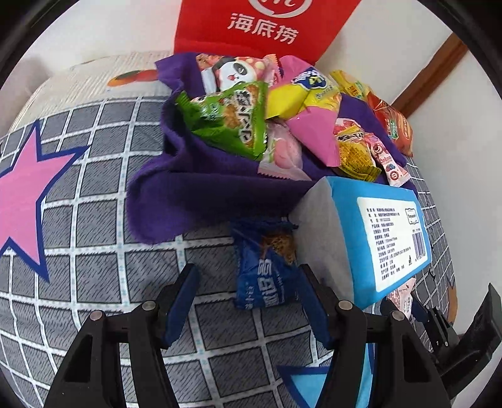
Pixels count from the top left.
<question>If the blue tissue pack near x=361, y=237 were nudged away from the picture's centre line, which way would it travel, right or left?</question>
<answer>Right.</answer>
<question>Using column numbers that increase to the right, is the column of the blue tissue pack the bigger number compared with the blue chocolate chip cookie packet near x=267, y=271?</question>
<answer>Yes.</answer>
